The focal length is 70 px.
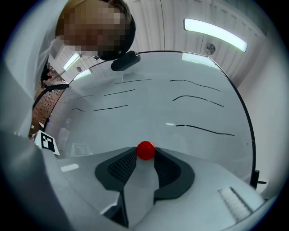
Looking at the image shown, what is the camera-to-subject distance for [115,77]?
0.23 m

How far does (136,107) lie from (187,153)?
0.13m

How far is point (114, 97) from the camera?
17.4 centimetres

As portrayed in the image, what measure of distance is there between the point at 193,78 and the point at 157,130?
0.19 meters

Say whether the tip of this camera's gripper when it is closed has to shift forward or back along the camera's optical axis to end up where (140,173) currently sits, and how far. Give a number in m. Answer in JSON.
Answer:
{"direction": "back", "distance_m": 0.018}

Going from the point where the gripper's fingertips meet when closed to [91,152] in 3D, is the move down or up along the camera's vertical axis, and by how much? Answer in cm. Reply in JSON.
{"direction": "down", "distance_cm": 2.9}

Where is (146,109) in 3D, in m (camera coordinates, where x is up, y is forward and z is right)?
(0.011, 0.140, 0.002)

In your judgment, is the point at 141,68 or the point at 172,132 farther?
the point at 141,68

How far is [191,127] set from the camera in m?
0.11

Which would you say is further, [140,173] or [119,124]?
[119,124]

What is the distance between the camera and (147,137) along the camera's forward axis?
4.48 inches

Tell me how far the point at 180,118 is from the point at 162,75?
0.461ft

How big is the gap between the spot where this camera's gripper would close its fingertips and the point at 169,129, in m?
0.06

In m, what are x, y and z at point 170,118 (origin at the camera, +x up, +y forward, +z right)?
(-0.007, 0.122, 0.046)

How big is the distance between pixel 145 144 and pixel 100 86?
0.26 metres

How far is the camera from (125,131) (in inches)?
4.93

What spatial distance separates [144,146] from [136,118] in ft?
0.19

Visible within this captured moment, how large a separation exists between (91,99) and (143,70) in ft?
0.69

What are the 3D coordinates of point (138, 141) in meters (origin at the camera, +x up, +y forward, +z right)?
(-0.046, 0.114, -0.012)

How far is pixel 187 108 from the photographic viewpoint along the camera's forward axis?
124 millimetres

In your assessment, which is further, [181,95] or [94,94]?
[94,94]

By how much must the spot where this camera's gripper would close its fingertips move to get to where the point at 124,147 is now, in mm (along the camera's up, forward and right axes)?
(-5, 6, -29)

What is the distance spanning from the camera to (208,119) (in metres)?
0.10

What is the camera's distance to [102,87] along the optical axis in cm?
21.2

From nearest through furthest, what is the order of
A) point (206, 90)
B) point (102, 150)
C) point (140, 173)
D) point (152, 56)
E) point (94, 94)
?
point (140, 173) → point (102, 150) → point (206, 90) → point (94, 94) → point (152, 56)

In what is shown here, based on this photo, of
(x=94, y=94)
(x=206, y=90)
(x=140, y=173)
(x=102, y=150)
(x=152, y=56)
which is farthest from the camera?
(x=152, y=56)

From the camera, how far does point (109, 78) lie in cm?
23.5
